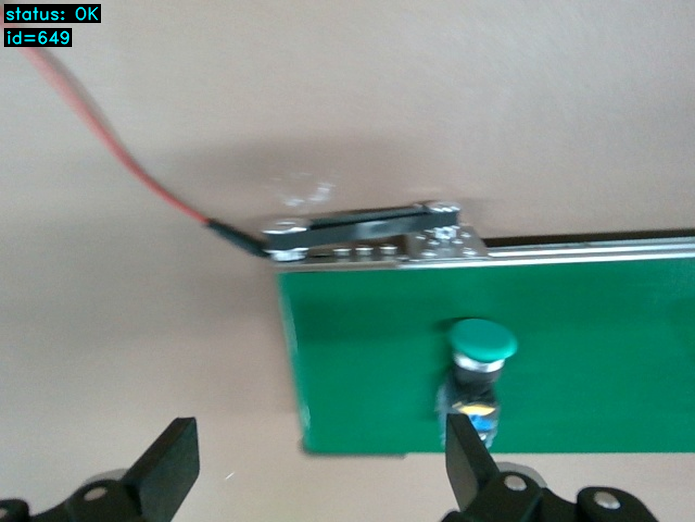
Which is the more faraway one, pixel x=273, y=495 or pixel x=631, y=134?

pixel x=273, y=495

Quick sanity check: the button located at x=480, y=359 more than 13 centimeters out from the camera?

Yes.

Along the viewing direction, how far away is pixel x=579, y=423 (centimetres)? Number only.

28.4

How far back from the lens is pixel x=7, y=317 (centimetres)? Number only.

37.2

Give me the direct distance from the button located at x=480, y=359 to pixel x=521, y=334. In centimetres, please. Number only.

3.3

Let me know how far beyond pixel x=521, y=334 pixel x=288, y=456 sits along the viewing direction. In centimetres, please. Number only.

15.1

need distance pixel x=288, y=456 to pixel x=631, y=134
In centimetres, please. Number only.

39.6

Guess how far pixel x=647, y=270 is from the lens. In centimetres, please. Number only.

24.1

